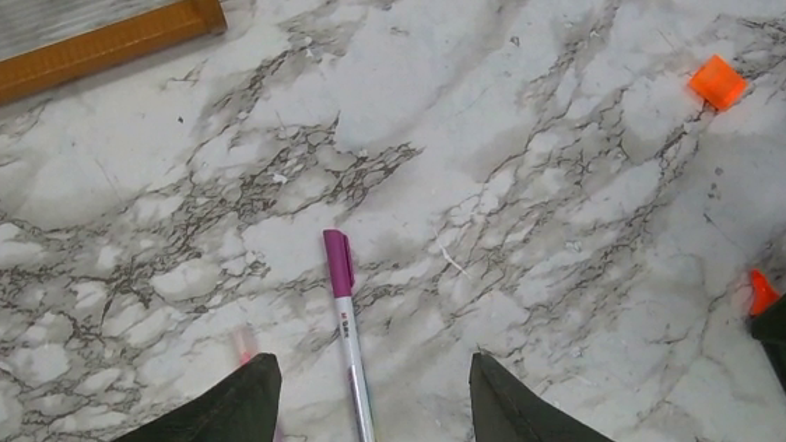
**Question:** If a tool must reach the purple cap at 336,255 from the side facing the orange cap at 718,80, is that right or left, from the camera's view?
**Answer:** right

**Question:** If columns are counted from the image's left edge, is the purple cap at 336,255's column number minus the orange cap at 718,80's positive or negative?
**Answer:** negative

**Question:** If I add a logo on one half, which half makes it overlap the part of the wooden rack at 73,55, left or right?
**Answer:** left

